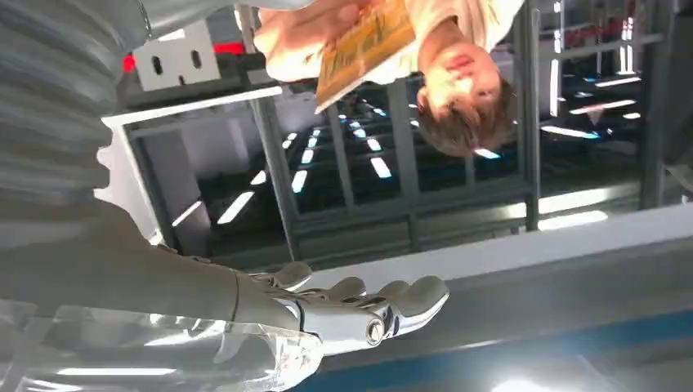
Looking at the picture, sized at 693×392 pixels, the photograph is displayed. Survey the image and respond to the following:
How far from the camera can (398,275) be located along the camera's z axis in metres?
3.261

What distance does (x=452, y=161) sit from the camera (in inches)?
132.34

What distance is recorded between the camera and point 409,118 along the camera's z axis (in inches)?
129.01

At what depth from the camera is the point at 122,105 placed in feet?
3.027

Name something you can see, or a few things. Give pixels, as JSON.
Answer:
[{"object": "orange card", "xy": [364, 45]}]
